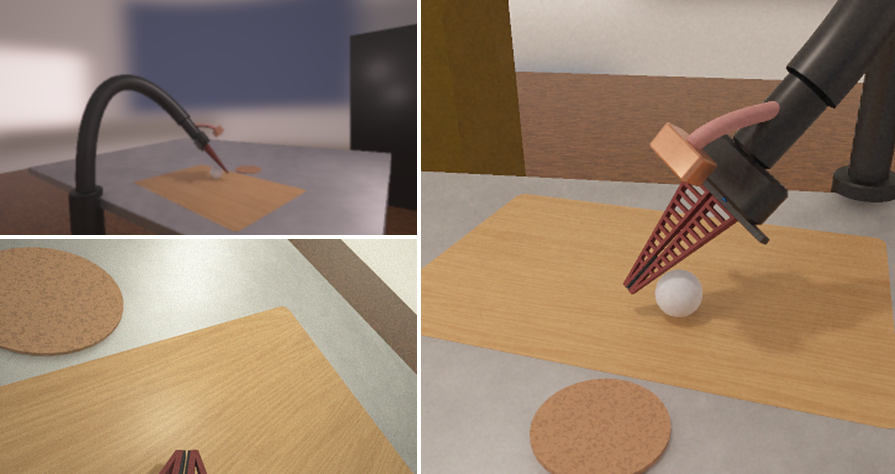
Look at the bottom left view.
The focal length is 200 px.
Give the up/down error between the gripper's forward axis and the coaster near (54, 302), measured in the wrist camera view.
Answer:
Estimate: 3.6 inches up.
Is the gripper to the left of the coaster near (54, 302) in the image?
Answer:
No
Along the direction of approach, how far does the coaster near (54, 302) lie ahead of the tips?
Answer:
Looks like 1.5 inches.
